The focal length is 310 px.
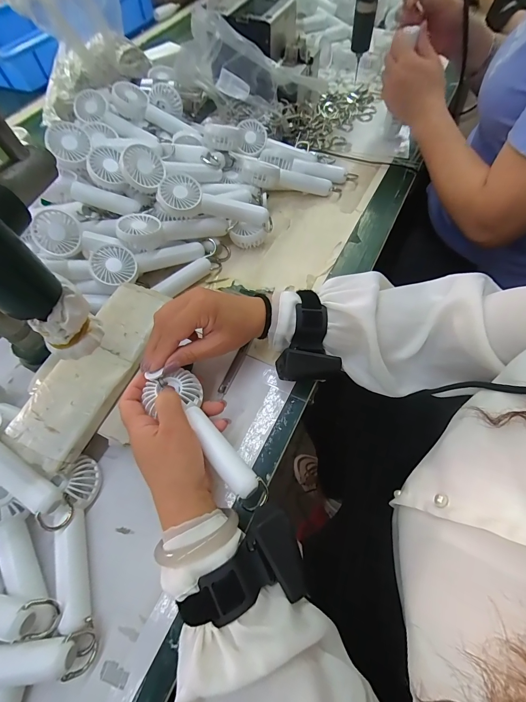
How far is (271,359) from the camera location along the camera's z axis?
1.266ft

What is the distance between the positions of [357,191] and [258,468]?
0.472m

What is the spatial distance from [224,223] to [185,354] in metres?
0.237

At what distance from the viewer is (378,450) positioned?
68.5 cm

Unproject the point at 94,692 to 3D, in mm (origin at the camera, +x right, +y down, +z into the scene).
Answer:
(-136, 274, 251)

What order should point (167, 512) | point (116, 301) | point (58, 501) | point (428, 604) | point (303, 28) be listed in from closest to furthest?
point (428, 604) < point (167, 512) < point (58, 501) < point (116, 301) < point (303, 28)

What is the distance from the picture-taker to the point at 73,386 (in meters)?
0.325

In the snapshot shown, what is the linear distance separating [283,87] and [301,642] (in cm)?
75.9

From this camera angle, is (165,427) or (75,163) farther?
(75,163)

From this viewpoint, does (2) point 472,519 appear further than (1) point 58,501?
No

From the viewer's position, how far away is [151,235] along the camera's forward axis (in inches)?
16.00

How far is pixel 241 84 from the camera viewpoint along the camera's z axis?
0.569m

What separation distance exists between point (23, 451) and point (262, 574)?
247 millimetres

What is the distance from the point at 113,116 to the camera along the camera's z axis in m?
0.528

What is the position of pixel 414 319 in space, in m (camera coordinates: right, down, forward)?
(0.167, -0.035, 0.345)

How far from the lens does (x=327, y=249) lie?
0.470 meters

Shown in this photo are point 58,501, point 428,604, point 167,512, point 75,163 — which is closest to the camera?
point 428,604

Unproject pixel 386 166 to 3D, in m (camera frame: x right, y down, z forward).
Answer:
(0.216, -0.324, 0.548)

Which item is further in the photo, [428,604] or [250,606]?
[250,606]

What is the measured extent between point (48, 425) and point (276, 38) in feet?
2.369

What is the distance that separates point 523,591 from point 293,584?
6.21 inches

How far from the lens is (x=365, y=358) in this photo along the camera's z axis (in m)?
0.363

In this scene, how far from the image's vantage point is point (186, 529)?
242mm
